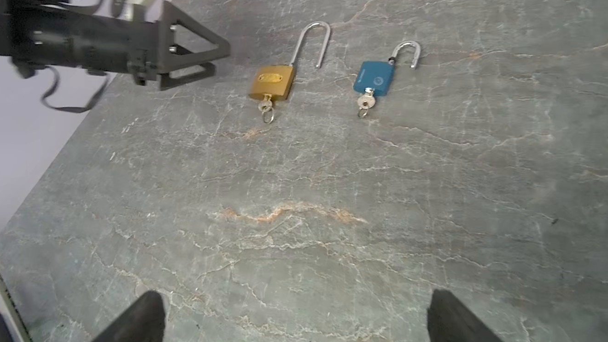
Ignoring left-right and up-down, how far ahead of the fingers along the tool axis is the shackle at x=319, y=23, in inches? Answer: 16.0 in along the approach axis.
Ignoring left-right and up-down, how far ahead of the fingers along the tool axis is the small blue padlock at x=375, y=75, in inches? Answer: 10.9 in along the approach axis.
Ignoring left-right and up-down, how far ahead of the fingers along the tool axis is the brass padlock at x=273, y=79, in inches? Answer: 13.4 in along the approach axis.
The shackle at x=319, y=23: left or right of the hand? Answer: For the shackle at x=319, y=23, it's right.
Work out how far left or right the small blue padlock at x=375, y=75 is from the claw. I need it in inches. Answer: 3.7 in right, roughly.
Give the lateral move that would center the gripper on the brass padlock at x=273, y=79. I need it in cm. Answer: 2.4 cm left, roughly.
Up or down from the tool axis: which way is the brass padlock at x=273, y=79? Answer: Move down.
